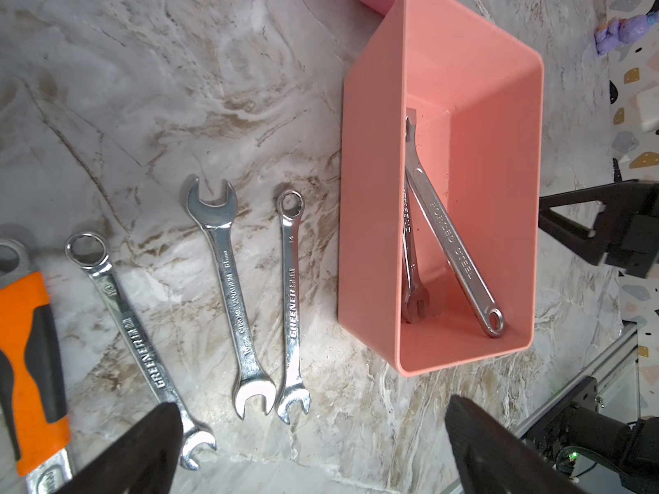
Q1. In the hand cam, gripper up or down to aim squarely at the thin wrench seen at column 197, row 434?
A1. down

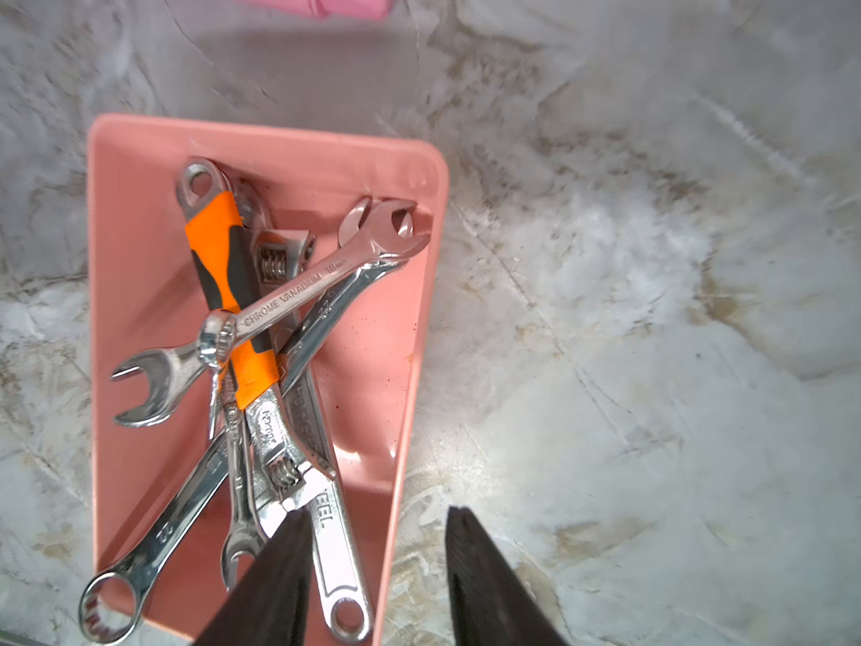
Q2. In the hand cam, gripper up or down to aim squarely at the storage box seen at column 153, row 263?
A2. up

